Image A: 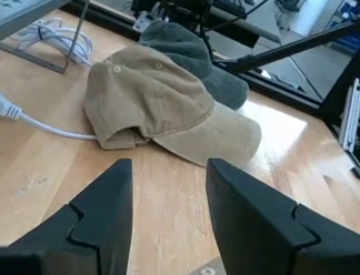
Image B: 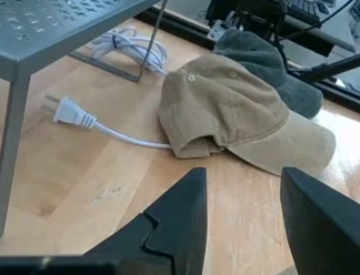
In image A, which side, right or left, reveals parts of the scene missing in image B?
right
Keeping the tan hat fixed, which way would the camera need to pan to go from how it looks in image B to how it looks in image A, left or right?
right
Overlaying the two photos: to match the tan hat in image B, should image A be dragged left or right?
right
